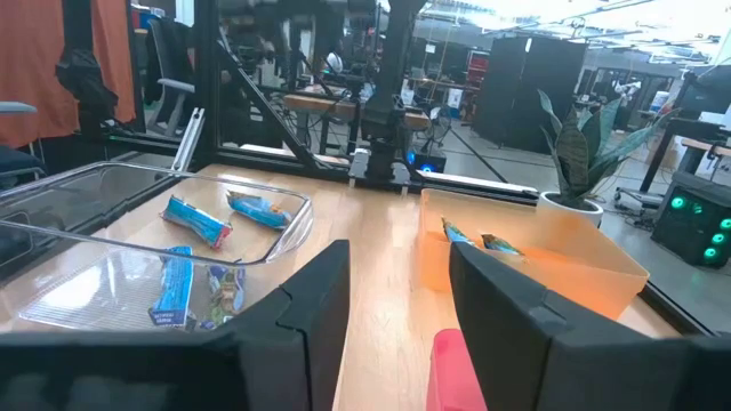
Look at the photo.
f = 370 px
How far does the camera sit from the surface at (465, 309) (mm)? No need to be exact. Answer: 95 millimetres.
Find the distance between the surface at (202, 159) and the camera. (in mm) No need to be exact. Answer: Its depth is about 745 millimetres.
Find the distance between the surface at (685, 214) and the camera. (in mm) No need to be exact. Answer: It's about 2401 millimetres away.
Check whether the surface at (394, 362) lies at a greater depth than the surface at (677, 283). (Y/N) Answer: N
